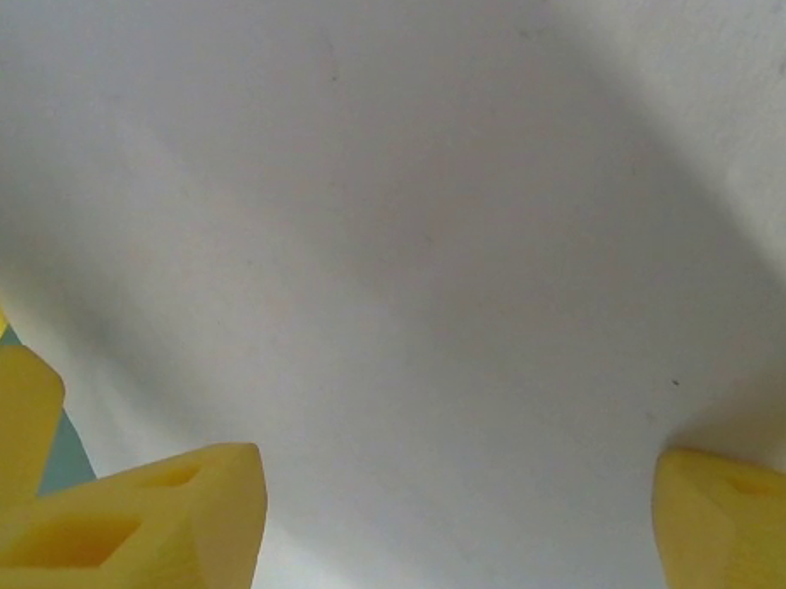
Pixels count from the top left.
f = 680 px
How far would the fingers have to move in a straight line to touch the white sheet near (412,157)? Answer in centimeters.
The gap is 4.5 centimeters.
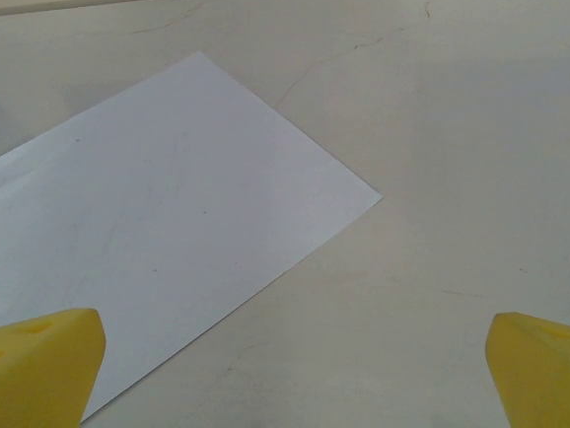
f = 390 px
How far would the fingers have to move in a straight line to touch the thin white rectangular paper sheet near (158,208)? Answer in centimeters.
The gap is 14.9 centimeters.
